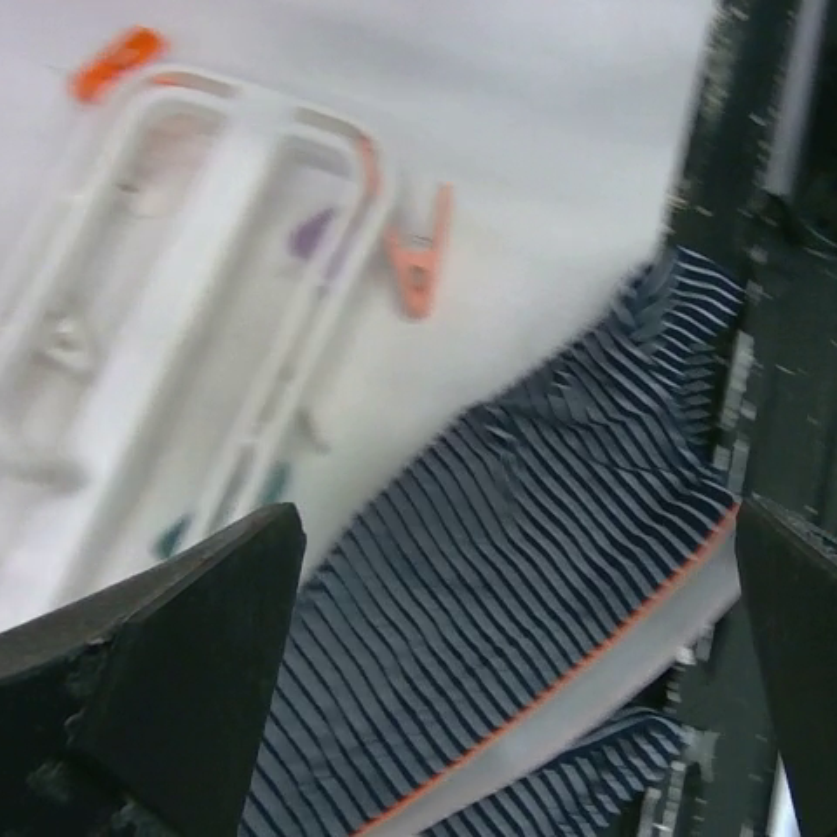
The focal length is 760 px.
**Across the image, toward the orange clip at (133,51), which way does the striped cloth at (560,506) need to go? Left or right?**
left

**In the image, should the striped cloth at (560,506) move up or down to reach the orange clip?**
up

